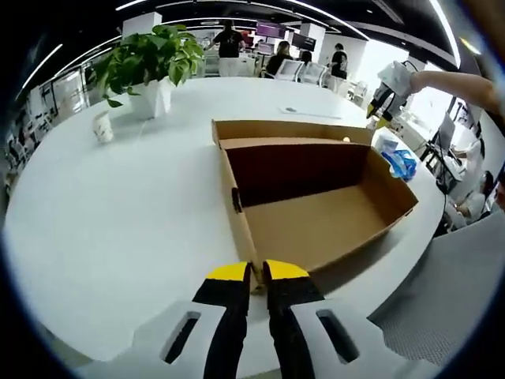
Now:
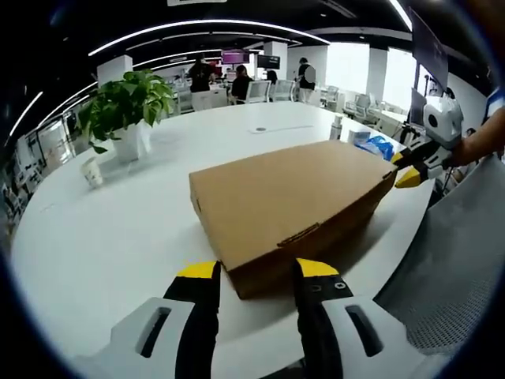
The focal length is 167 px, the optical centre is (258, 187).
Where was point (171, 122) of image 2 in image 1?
[195, 84]
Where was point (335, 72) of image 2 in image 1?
[369, 69]
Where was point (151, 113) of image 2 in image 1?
[177, 71]
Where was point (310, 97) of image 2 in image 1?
[340, 87]
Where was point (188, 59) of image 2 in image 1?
[220, 24]
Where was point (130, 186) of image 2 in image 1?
[142, 148]
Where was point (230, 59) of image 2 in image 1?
[264, 31]
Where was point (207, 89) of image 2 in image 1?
[236, 56]
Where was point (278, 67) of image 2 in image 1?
[312, 49]
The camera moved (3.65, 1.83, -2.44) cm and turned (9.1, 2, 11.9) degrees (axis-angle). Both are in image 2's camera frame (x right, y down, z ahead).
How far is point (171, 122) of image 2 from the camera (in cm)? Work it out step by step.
In image 1: (195, 84)
Lens distortion: too large to triangulate
Estimated depth ≈ 79.4 cm
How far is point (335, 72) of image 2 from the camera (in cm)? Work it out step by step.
In image 1: (369, 69)
Lens distortion: too large to triangulate
Estimated depth ≈ 407.8 cm
